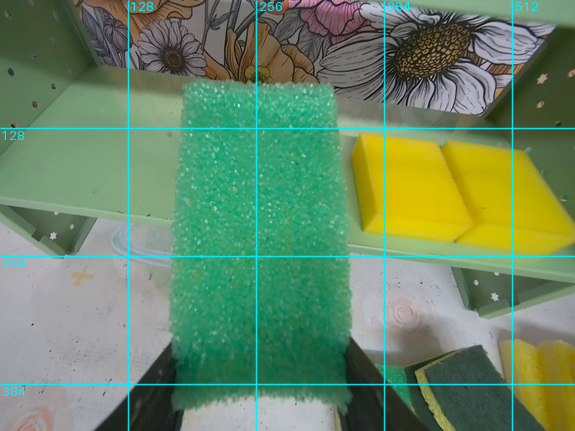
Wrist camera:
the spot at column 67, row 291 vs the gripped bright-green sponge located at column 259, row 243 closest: The gripped bright-green sponge located at column 259, row 243
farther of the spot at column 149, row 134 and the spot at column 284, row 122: The spot at column 149, row 134
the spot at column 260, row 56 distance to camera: 0.427 m
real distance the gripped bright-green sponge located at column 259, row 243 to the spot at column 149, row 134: 0.208 m
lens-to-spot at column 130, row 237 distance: 0.298 m
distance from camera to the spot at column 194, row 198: 0.086 m
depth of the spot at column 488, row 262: 0.207 m
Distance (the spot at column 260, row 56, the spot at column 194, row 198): 0.432 m
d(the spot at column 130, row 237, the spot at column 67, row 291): 0.083 m
